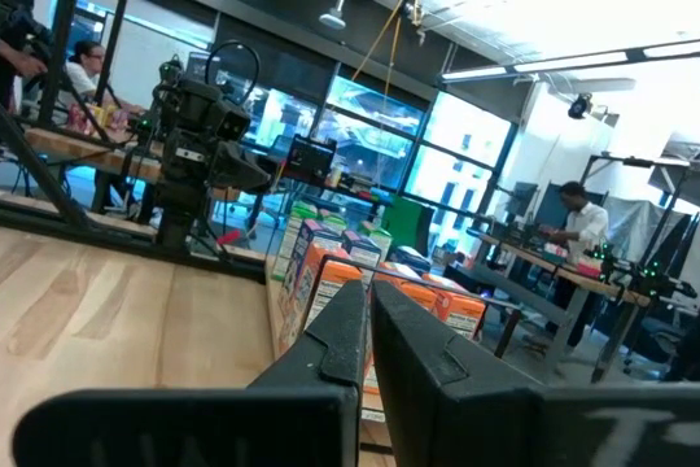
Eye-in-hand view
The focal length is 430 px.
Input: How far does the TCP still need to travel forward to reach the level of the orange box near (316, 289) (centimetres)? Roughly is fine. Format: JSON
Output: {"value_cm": 27}
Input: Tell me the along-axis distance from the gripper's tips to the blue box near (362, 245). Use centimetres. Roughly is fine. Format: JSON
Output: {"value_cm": 40}
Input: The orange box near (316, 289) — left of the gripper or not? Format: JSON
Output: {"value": true}
